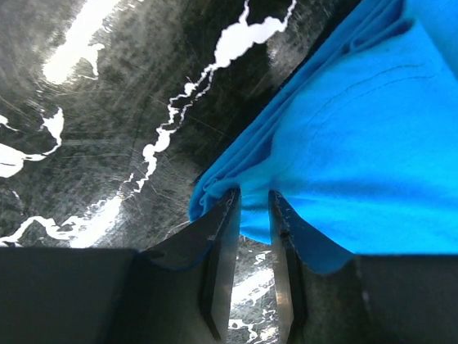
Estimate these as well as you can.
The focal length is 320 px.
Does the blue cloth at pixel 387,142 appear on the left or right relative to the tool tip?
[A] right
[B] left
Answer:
A
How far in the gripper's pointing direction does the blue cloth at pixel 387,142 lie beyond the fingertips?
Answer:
0.015 m
